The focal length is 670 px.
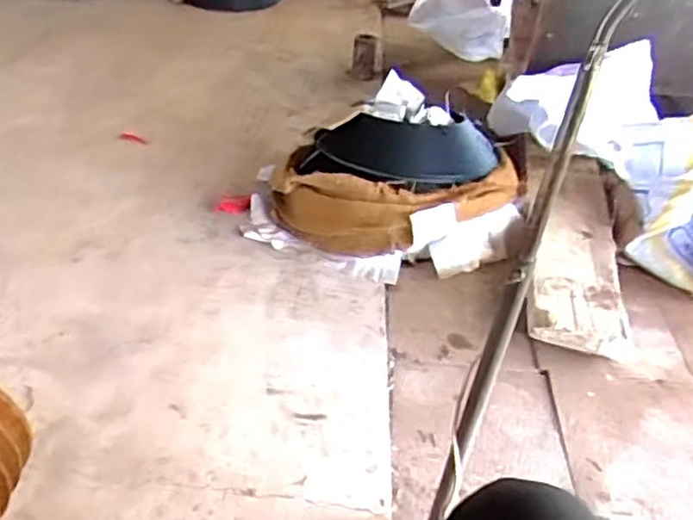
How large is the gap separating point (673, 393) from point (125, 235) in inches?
47.55

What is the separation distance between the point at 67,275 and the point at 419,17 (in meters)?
1.75

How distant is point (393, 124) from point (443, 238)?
28.8 centimetres

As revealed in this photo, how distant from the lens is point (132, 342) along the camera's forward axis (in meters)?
1.28

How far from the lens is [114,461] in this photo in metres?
1.07

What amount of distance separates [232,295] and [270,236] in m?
0.22

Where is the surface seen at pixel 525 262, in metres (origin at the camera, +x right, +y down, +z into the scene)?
(0.161, 0.002, 0.607)

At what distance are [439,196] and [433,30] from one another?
1.30 meters

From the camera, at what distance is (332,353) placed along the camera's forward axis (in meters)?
1.28

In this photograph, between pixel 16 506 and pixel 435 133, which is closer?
pixel 16 506

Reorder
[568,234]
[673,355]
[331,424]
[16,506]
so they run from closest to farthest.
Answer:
[16,506]
[331,424]
[673,355]
[568,234]

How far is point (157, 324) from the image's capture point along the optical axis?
1.33 metres

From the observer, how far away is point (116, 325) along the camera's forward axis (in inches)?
52.10

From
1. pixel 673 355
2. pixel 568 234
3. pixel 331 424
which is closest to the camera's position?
pixel 331 424

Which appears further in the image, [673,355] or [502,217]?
[502,217]

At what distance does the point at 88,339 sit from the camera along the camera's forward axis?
4.260ft

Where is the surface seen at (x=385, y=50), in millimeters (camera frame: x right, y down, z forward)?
(139, -744, 2389)

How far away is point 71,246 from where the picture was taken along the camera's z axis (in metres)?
1.57

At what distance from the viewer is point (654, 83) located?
6.866 ft

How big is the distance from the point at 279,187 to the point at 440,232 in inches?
15.14

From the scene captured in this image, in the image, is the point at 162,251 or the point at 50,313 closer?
the point at 50,313

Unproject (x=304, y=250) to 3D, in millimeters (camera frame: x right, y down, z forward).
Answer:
(-96, -21, 1548)

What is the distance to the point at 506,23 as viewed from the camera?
2410 mm
